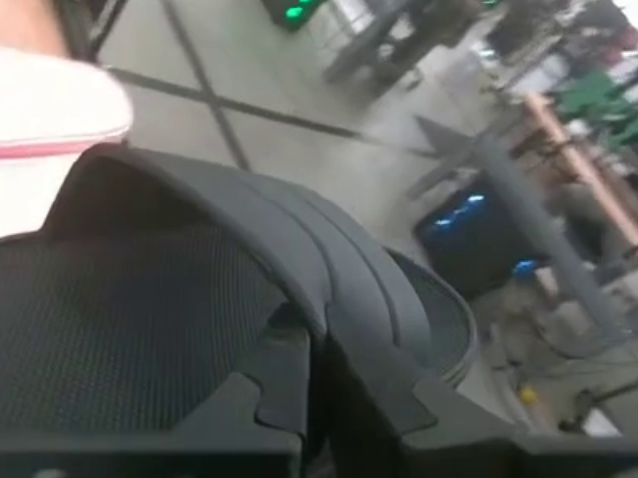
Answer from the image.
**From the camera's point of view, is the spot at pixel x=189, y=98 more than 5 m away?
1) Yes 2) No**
2) No

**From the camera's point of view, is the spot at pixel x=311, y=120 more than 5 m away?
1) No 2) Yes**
1) No

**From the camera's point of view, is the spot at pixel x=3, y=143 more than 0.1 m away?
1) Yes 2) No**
1) Yes

